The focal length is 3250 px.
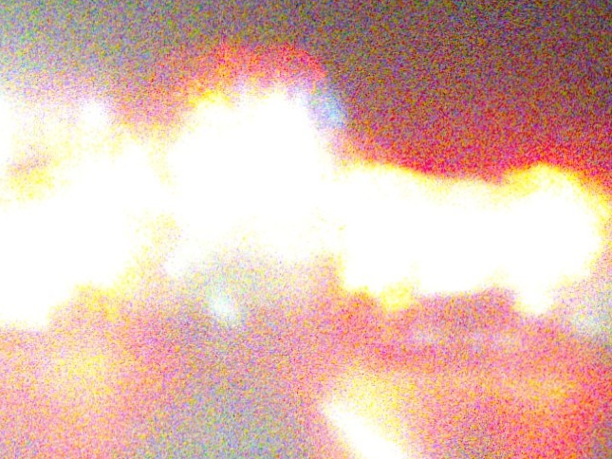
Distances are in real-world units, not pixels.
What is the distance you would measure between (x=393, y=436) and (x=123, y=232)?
31.5ft

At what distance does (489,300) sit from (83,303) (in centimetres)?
411

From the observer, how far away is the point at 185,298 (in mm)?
27745

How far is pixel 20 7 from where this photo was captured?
817 inches

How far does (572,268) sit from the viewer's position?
2518cm

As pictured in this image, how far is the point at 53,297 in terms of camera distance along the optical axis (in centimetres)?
2753

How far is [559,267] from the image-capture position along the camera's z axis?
2523 centimetres

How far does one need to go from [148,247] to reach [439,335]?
3.60 m

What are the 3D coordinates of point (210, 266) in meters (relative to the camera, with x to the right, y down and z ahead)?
(-0.82, 0.31, 27.81)

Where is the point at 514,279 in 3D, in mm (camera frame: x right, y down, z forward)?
(1604, 377, 25152)

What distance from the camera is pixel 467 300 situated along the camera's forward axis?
25.1 meters

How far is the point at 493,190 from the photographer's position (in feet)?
82.6

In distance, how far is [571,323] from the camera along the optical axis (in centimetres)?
2521

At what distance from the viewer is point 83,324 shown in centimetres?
2756

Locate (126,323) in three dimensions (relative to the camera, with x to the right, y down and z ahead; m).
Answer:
(-1.53, 0.80, 27.68)
